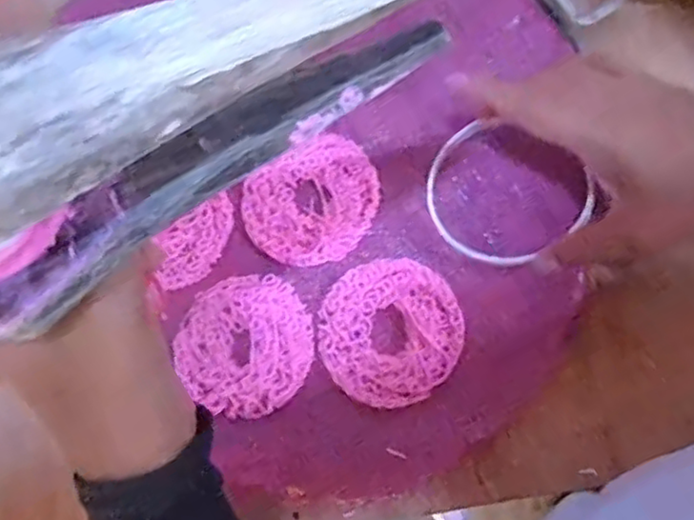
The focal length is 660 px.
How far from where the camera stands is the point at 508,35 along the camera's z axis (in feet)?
1.307

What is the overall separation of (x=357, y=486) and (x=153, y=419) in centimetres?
16.0

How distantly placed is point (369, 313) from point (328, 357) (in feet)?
0.111

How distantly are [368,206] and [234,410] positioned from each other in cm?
13.8

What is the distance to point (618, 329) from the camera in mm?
375

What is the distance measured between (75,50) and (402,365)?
0.804ft

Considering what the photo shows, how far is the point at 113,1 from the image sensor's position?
41.9 centimetres

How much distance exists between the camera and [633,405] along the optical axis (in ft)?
1.201

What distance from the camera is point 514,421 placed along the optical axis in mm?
370

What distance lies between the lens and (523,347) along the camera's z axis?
0.374 meters

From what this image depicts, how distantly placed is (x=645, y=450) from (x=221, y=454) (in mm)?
232

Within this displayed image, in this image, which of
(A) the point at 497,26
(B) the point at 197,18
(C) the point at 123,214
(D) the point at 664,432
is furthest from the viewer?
(A) the point at 497,26

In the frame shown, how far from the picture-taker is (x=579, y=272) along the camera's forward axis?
36.9cm

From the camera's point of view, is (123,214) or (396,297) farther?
(396,297)

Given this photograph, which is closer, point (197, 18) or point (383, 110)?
point (197, 18)

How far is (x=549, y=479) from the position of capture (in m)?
0.363

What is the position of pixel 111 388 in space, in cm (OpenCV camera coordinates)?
(-8.1, 4.4, 22.7)

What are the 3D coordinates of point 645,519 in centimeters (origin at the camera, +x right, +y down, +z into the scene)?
(13.3, 11.5, 29.2)

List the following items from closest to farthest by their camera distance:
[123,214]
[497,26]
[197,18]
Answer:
[197,18], [123,214], [497,26]

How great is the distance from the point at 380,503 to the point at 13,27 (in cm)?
38.0

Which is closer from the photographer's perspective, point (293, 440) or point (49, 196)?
point (49, 196)

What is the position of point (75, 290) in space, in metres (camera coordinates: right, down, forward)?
(-0.085, 0.009, 0.208)

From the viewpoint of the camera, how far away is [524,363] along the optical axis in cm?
37.3
